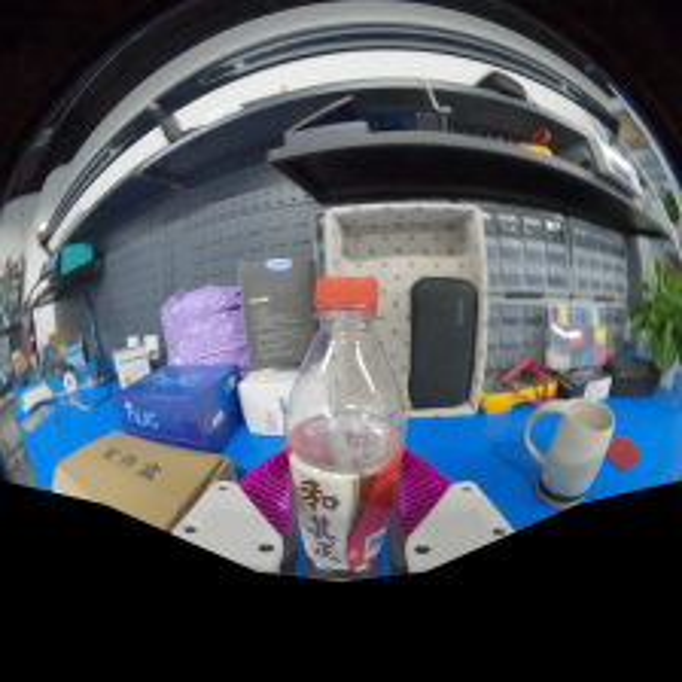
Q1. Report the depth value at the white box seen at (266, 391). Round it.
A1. 39 centimetres.

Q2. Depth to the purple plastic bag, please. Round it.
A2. 47 centimetres.

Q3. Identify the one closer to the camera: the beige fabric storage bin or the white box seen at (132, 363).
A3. The beige fabric storage bin.

